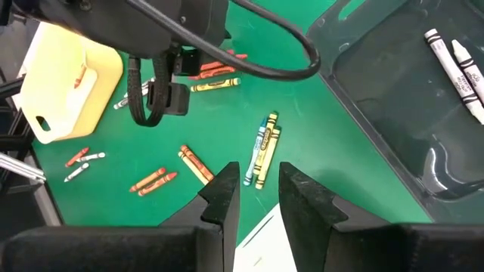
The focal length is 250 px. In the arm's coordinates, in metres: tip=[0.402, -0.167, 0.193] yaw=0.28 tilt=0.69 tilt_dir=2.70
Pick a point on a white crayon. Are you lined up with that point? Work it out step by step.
White crayon: pixel (470, 98)
Going straight down, the gripper lands at: (340, 162)
Gap right in the image ≈ 0.105 m
Gap up in the image ≈ 0.055 m
Image right, in the arm's axes = (cos(yaw), sin(yaw)) = (cos(0.28), sin(0.28)) = (0.961, 0.276)
Image up, in the arm's axes = (-sin(yaw), cos(yaw)) = (-0.276, 0.961)
Move = gap right × image right + gap up × image up = 0.105 × (0.961, 0.276) + 0.055 × (-0.276, 0.961) = (0.086, 0.082) m
Target = tip + move = (0.402, -0.167) + (0.086, 0.082) = (0.488, -0.085) m
Length of the move = √(0.086² + 0.082²) = 0.119 m
Lined up (within 0.02 m)? 0.119 ≥ 0.02, so no
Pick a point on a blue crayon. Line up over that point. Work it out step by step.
Blue crayon: pixel (247, 180)
Going straight down, the gripper lands at: (340, 162)
Gap right in the image ≈ -0.111 m
Gap up in the image ≈ -0.026 m
Image right, in the arm's axes = (cos(yaw), sin(yaw)) = (cos(0.28), sin(0.28)) = (0.961, 0.276)
Image up, in the arm's axes = (-sin(yaw), cos(yaw)) = (-0.276, 0.961)
Move = gap right × image right + gap up × image up = -0.111 × (0.961, 0.276) + (-0.026) × (-0.276, 0.961) = (-0.099, -0.056) m
Target = tip + move = (0.402, -0.167) + (-0.099, -0.056) = (0.303, -0.223) m
Length of the move = √((-0.099)² + (-0.056)²) = 0.114 m
Lined up to begin with (within 0.02 m)? 0.114 ≥ 0.02, so no
